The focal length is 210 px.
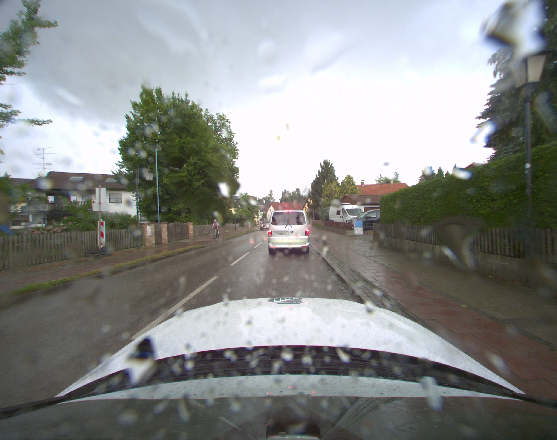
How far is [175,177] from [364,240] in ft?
47.5

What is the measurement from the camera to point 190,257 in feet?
29.6

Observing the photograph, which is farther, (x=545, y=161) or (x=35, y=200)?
(x=35, y=200)

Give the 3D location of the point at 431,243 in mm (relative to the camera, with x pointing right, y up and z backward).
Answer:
(4714, -785, -6579)

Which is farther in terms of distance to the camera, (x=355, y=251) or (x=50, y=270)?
(x=355, y=251)

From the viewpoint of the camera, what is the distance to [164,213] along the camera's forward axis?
17.2 metres

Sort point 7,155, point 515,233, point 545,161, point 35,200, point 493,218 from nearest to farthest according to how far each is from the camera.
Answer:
point 545,161
point 515,233
point 493,218
point 7,155
point 35,200

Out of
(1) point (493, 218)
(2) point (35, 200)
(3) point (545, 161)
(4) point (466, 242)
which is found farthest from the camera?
(2) point (35, 200)

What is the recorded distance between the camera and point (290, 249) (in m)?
8.71

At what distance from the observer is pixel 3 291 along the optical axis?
5897 mm

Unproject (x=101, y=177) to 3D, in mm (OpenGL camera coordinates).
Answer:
(-28422, 6293, -32667)

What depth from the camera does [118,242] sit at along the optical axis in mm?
10277

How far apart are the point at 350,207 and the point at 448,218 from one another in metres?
16.9

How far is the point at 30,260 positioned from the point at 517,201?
42.6 feet

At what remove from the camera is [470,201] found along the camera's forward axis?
17.0ft

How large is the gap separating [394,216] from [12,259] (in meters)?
13.2

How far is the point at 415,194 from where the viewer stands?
736cm

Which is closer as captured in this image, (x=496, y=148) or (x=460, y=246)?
(x=460, y=246)

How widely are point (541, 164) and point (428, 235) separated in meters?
3.43

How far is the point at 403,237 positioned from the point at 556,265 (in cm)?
482

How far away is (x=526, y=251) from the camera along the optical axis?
380cm

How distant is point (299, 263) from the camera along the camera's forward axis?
8625 millimetres

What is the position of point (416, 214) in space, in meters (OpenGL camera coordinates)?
(4.75, 0.17, -7.40)
